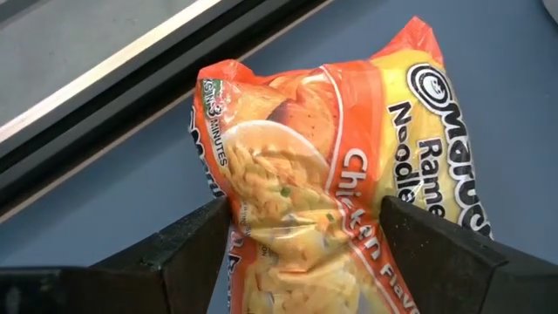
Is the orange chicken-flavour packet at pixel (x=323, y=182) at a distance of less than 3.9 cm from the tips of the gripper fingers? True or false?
True.
